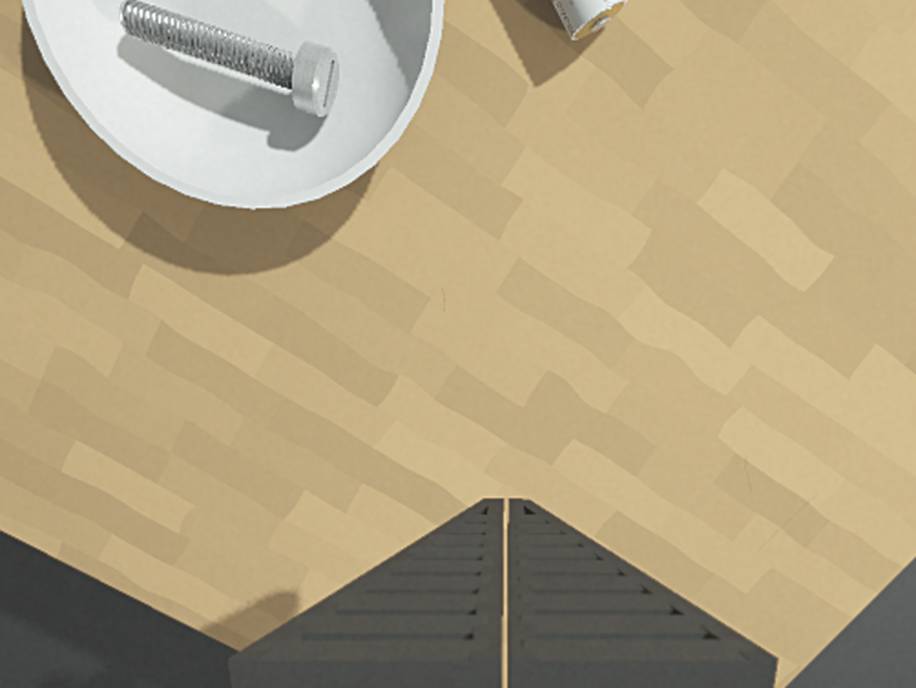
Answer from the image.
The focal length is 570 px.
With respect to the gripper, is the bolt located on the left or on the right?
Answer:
Left
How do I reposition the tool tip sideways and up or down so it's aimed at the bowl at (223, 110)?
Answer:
Left 8.9 centimetres / up 9.1 centimetres
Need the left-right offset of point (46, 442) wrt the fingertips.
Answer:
Left 17.5 centimetres
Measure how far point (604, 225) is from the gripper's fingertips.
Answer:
12.0 centimetres
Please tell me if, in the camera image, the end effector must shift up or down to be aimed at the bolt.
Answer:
Up
